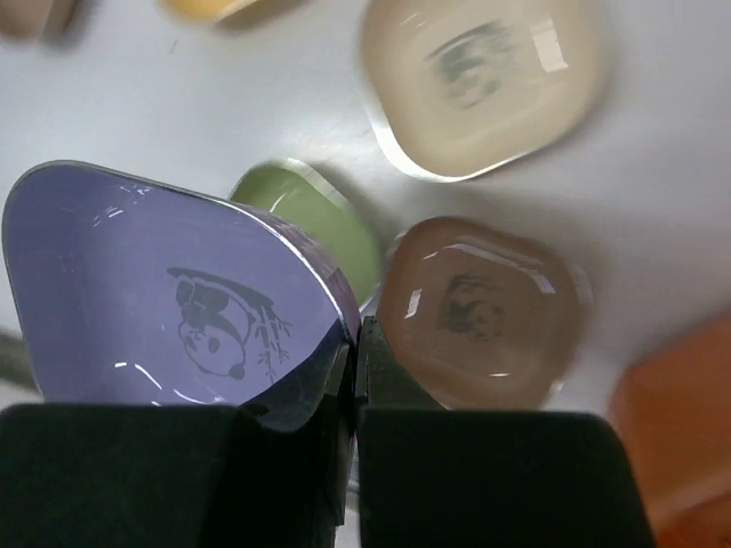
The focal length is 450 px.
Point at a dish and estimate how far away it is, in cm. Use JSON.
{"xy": [481, 82], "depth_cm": 31.7}
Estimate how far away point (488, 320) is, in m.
0.351
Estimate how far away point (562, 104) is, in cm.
30.4
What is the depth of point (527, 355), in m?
0.345
